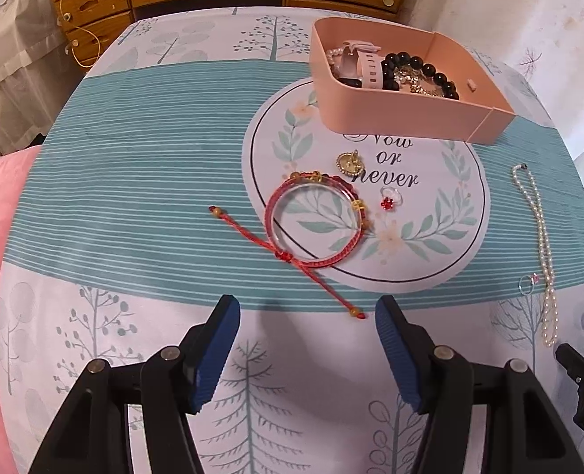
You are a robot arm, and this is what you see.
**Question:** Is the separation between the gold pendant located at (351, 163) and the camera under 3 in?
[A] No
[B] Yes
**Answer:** [A]

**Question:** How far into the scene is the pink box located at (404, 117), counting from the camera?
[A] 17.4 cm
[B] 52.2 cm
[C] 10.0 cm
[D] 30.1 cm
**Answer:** [A]

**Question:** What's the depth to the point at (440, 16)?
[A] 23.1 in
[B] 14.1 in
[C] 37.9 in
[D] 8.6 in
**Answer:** [B]

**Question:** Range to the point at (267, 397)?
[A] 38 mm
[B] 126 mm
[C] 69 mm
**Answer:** [B]

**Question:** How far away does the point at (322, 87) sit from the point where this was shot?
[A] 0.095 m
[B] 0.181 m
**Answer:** [B]

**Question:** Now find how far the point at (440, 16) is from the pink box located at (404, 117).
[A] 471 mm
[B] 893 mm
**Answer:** [A]

